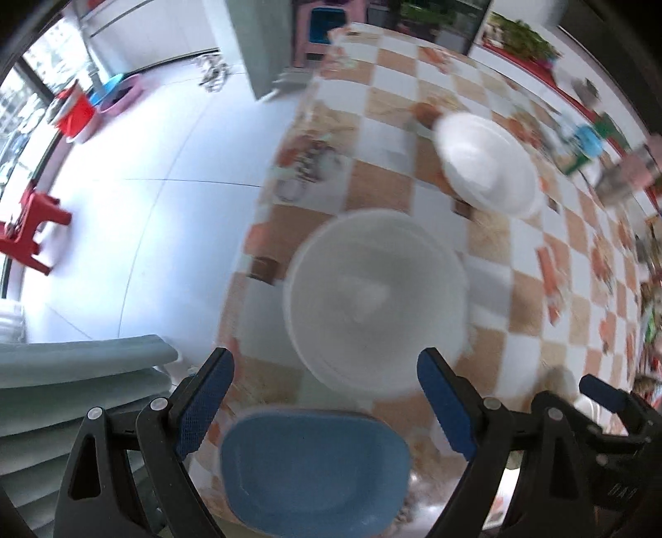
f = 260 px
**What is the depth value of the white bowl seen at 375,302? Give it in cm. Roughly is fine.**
The distance from the camera to the white bowl seen at 375,302 is 21 centimeters.

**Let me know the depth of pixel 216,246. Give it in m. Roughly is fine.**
Pixel 216,246 is at a depth of 0.81 meters.

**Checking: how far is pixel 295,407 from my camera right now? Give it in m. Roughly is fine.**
Relative to the camera, pixel 295,407 sits at a depth of 0.19 meters.

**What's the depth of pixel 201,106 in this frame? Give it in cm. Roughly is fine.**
The camera is separated from pixel 201,106 by 95 centimeters.

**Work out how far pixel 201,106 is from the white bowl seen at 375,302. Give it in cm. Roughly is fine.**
A string stretched from pixel 201,106 to the white bowl seen at 375,302 would measure 134 centimeters.

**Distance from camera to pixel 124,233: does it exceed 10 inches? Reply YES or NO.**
YES.

